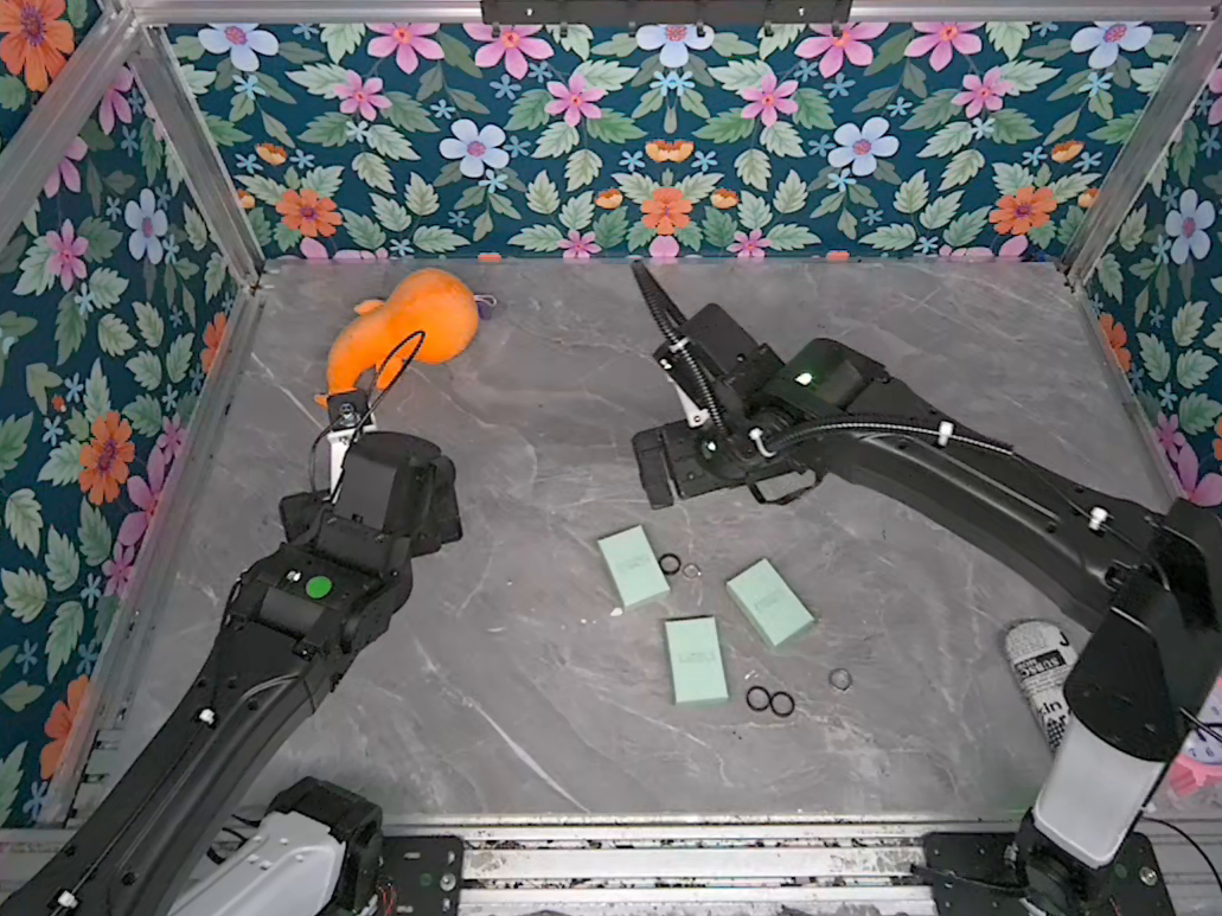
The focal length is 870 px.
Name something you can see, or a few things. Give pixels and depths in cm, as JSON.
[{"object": "mint green box lid", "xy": [696, 664], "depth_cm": 85.6}, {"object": "aluminium base rail", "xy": [818, 891], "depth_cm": 75.7}]
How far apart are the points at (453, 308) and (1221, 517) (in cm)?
93.1
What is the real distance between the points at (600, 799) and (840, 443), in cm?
46.8
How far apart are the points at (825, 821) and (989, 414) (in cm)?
52.1
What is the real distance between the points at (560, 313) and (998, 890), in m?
0.786
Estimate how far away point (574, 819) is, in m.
0.804
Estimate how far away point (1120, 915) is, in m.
0.732
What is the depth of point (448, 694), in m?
0.862
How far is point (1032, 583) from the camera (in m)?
0.511
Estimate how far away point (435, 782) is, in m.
0.813
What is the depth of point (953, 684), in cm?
86.7
